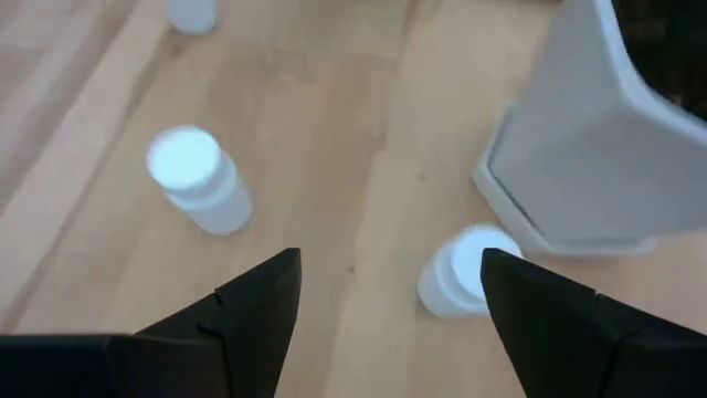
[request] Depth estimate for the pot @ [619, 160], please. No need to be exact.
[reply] Depth: 0.14 m.
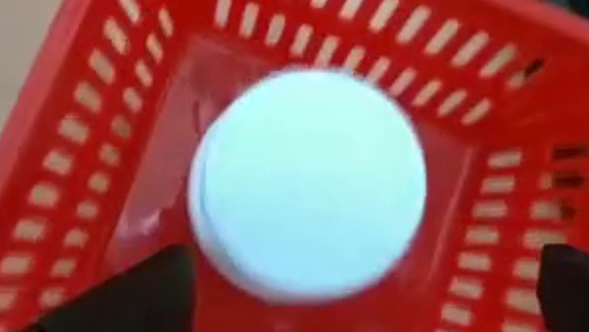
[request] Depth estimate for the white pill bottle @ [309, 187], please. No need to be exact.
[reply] Depth: 0.09 m.
